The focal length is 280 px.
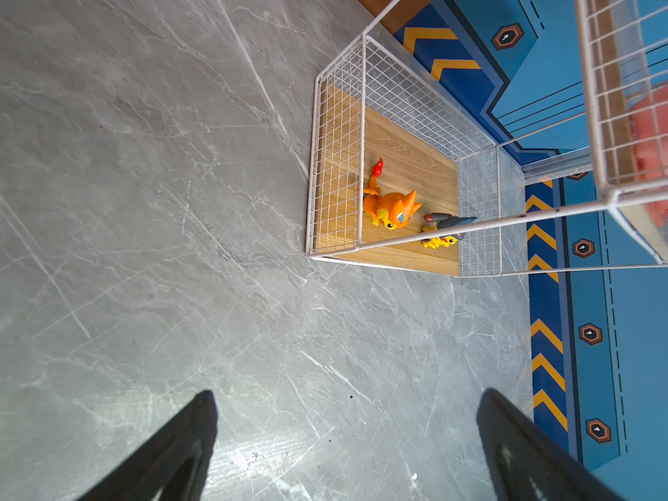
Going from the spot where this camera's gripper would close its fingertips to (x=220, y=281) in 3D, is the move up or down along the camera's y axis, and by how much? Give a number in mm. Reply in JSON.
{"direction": "up", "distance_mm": 25}

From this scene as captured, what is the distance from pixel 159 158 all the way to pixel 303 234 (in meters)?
0.14

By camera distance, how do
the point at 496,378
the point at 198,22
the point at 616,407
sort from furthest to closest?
1. the point at 616,407
2. the point at 496,378
3. the point at 198,22

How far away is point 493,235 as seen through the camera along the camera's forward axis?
58.1cm

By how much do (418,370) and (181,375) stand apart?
305 mm

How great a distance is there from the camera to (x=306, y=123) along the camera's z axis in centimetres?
31.5

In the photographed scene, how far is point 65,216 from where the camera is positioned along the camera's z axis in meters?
0.19

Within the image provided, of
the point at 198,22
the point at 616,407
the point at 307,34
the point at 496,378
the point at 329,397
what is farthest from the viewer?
the point at 616,407

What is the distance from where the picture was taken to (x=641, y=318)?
58.1cm

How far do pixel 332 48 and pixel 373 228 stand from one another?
0.22 metres

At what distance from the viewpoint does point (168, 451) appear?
0.07 meters

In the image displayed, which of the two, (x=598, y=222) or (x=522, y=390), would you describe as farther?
(x=598, y=222)

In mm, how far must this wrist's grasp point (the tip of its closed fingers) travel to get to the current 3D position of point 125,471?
59

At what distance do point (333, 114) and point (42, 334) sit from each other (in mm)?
297

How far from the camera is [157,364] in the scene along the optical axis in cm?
21.8

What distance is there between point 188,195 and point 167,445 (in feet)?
0.67

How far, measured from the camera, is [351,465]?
0.32m

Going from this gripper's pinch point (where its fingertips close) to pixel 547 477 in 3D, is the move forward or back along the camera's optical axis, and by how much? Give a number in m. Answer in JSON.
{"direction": "back", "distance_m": 0.033}

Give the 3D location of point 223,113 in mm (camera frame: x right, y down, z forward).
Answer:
(-100, -117, 261)

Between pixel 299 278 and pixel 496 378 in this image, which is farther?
pixel 496 378

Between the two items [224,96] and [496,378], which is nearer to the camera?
[224,96]

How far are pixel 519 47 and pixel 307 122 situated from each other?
16.22 inches

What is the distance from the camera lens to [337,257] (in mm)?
317

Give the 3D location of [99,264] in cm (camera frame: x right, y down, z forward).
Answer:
(-16.0, 0.9, 20.2)

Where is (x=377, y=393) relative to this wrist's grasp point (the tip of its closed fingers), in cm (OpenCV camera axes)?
(5.0, 11.7, 25.4)

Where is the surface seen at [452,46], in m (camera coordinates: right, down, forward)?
(0.205, -0.328, 0.465)

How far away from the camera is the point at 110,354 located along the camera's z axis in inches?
7.96
